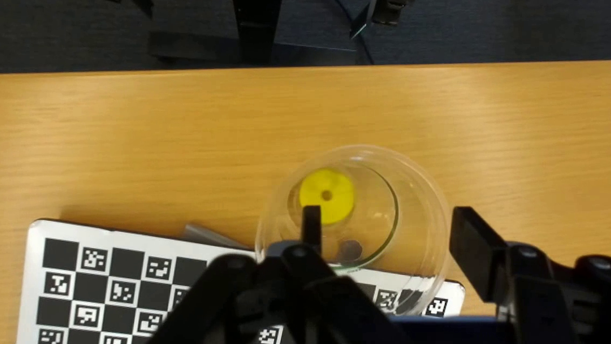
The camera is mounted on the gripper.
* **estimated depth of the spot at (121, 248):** 0.259m.
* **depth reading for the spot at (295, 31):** 1.166m.
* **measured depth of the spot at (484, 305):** 0.316m.
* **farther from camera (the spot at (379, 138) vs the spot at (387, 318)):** The spot at (379, 138).
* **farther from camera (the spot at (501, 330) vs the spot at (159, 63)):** The spot at (159, 63).
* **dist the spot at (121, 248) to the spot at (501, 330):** 0.235m.
